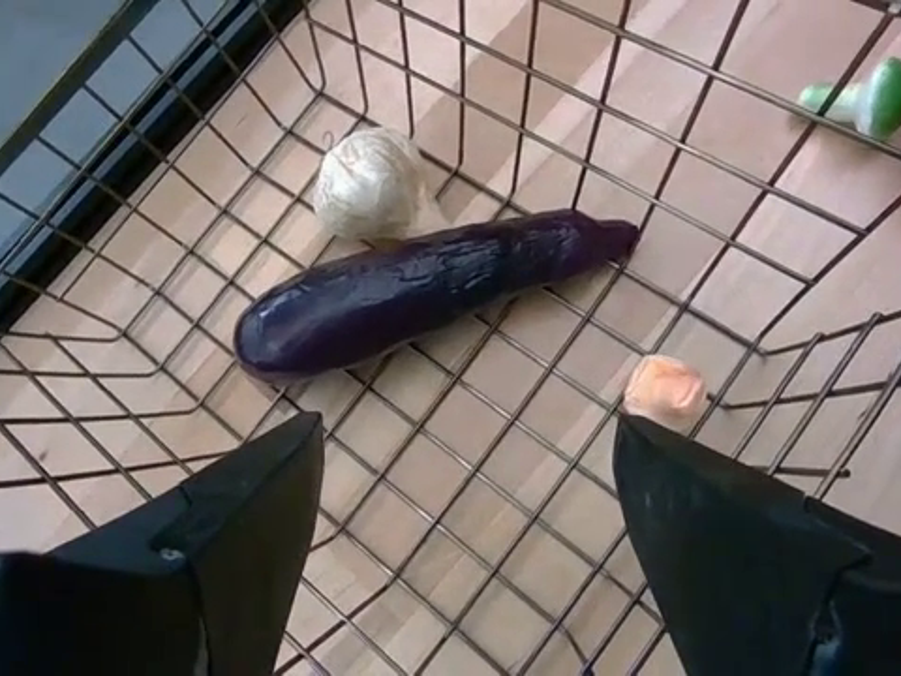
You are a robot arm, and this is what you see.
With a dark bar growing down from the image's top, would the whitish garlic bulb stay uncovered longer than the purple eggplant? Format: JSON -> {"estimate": "no"}
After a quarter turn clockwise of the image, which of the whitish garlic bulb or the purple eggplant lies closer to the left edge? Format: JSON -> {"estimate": "the purple eggplant"}
